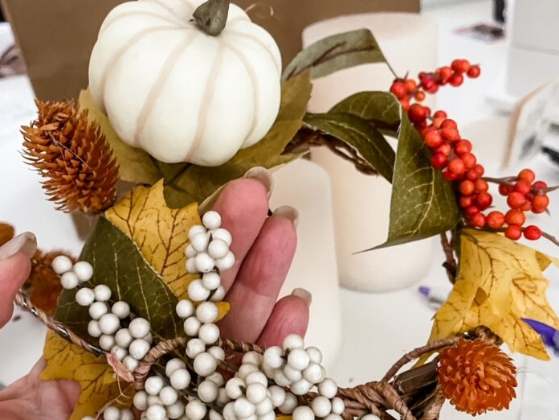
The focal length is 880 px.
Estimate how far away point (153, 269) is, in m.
0.331
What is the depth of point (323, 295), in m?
0.447
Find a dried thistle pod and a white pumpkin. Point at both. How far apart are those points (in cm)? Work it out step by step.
Dried thistle pod: pixel (71, 158), depth ≈ 31.6 cm
White pumpkin: pixel (185, 79), depth ≈ 32.8 cm
Difference across the image ≈ 5.0 cm
Depth difference = 32.8 - 31.6 = 1.2 cm
Distance = √(difference across the image² + depth difference²) = √(5.0² + 1.2²) = 5.1 cm
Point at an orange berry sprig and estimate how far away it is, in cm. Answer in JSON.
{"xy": [467, 162], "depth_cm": 36.5}
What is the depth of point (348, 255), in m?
0.524
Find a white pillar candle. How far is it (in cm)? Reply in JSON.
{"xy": [361, 188], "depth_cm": 50.2}
